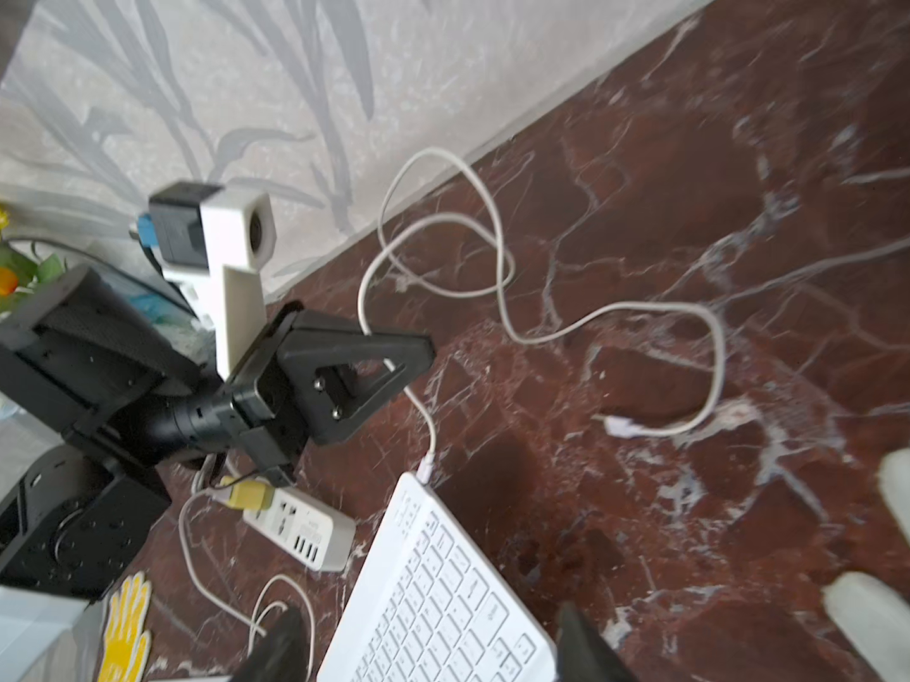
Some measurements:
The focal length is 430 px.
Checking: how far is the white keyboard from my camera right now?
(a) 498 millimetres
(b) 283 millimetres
b
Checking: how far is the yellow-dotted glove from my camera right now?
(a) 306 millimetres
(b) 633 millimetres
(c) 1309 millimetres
b
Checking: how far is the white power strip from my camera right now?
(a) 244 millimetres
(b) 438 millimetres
b
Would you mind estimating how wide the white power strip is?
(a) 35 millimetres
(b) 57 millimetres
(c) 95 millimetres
b
